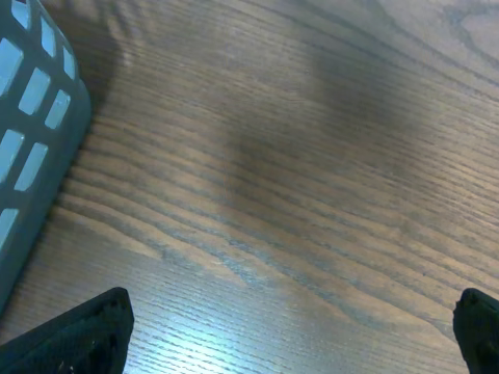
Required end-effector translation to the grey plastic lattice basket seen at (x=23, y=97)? 4.9 in left; 1.6 in up; 3.4 in forward
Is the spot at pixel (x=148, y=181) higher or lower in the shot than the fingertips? higher
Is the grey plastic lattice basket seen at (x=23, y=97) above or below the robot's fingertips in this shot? above
